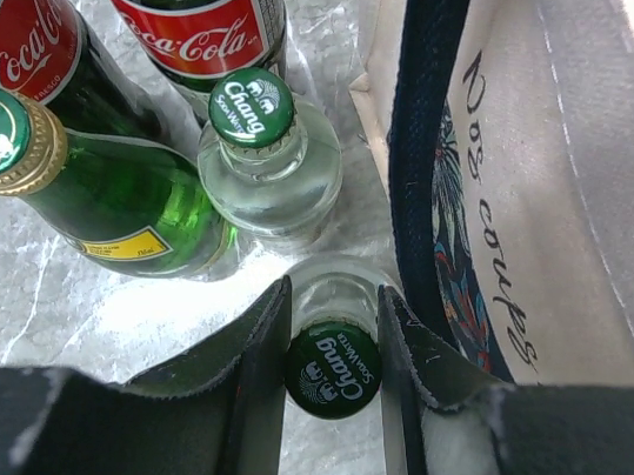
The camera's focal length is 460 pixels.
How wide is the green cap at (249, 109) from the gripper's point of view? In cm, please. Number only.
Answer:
2.6
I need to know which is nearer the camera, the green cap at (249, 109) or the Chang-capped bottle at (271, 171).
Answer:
green cap
